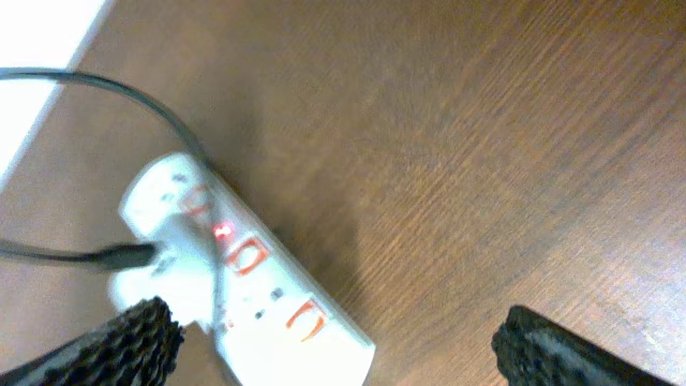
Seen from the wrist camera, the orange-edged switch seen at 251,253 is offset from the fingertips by 55 mm left.
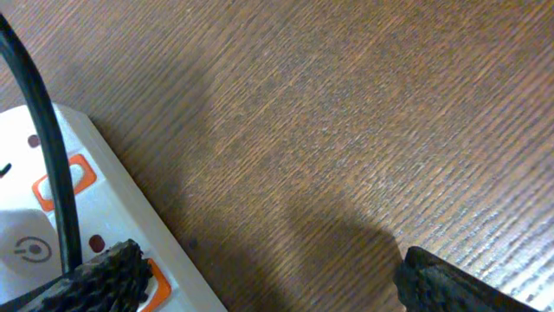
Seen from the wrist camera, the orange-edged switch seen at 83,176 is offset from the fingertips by 78 mm left.
